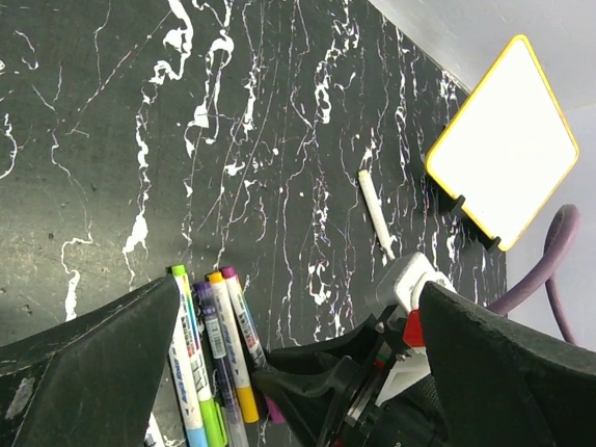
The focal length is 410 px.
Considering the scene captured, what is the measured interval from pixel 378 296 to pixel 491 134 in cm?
45.0

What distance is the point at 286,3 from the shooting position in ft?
1.371

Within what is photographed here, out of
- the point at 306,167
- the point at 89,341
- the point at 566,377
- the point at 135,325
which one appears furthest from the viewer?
the point at 306,167

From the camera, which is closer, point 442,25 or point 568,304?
point 442,25

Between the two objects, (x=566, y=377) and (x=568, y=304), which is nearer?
(x=566, y=377)

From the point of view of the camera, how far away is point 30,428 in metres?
0.069

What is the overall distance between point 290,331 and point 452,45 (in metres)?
0.533

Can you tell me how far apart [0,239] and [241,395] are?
0.646ft

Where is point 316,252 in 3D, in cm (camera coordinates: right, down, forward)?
(1.8, 2.9, 40.5)

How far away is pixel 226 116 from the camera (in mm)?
347

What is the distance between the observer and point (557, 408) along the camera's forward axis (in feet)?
0.217

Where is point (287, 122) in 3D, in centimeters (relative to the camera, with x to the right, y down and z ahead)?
(-1.0, -9.8, 39.8)

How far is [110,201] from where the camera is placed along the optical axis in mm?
271

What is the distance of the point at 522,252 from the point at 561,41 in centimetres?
37.9

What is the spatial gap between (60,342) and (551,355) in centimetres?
10.0

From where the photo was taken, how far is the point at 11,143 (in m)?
0.235

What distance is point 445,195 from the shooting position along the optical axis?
0.589 metres

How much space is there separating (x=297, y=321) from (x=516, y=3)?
527 millimetres

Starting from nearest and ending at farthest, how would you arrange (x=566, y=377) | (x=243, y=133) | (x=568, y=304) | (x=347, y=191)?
(x=566, y=377) → (x=243, y=133) → (x=347, y=191) → (x=568, y=304)

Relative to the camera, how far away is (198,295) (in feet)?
1.000

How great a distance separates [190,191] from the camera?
0.314m

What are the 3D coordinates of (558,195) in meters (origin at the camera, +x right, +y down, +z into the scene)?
(0.503, -0.053, 0.777)
